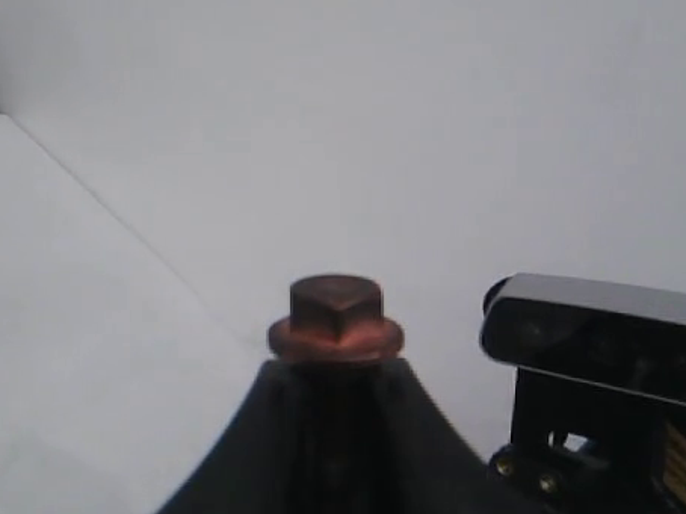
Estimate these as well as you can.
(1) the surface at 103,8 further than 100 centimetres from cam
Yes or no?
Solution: No.
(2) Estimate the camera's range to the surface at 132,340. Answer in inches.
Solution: Approximately 24 inches.
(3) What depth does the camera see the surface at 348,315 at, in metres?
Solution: Approximately 0.11 metres.
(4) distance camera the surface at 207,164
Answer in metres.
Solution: Approximately 0.67 metres.
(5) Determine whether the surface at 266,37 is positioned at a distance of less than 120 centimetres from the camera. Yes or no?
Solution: Yes.
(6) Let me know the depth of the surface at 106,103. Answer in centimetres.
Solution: Approximately 69 centimetres.
